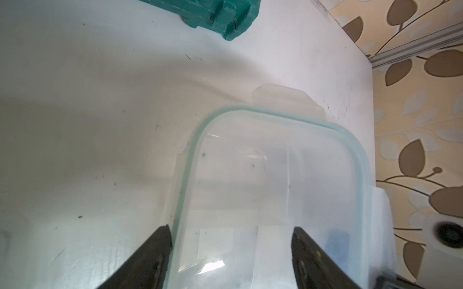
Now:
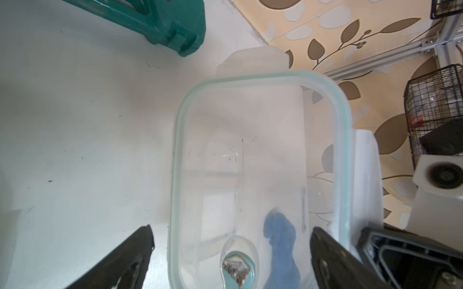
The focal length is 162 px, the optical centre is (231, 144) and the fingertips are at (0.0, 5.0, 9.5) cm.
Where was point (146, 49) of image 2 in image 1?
[184, 33]
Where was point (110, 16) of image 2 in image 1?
out of view
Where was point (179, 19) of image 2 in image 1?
out of view
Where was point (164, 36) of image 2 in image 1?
[206, 13]
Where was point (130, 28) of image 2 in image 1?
[163, 7]
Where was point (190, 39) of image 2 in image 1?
[241, 12]
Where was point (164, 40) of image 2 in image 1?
[206, 19]
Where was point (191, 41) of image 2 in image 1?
[241, 15]
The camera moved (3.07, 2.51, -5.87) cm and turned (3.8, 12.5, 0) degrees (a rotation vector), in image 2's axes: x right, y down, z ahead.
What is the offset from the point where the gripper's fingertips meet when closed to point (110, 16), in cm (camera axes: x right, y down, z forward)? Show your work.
In image 1: out of view, so can't triangulate
Depth by eye ≈ 17.0 cm
Right of the camera ≈ -12.8 cm
Down from the camera ≈ -12.7 cm
Offset = (right, down, depth) - fingertips = (-12.8, -12.7, 17.0) - (0.0, 5.0, 9.5) = (-12.8, -17.7, 7.5) cm
Would the fingertips close on that exact spot? no
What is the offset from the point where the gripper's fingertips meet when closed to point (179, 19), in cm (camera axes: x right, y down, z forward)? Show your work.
In image 1: out of view, so can't triangulate
Depth by eye ≈ 20.1 cm
Right of the camera ≈ -6.4 cm
Down from the camera ≈ -14.6 cm
Offset = (right, down, depth) - fingertips = (-6.4, -14.6, 20.1) - (0.0, 5.0, 9.5) = (-6.4, -19.6, 10.6) cm
Would the fingertips close on that exact spot? no
